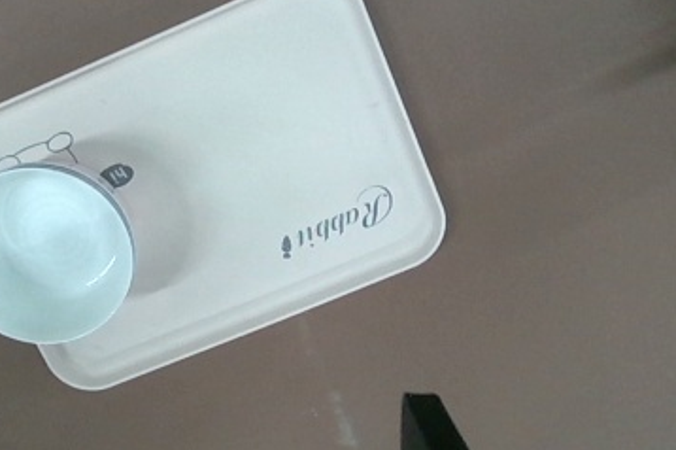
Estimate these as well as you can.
Query: Relative to the gripper, how far over to the left or right is the cup at (42,246)?
(A) left: 4.8 inches (B) right: 4.8 inches
Result: (A) left: 4.8 inches
Query: What advance is still needed to bring the fingertips level with the cup at (42,246)?
(A) 13.3 inches (B) 6.4 inches (C) 9.2 inches (D) 4.5 inches
Result: (A) 13.3 inches
